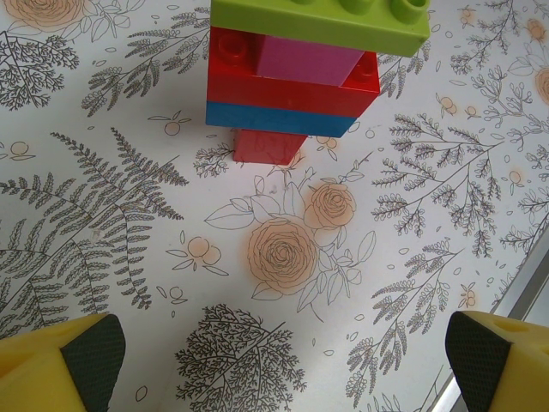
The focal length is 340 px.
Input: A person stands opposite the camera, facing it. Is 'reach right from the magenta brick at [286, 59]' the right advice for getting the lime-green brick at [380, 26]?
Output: no
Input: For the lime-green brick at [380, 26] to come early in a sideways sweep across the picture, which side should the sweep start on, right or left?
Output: right
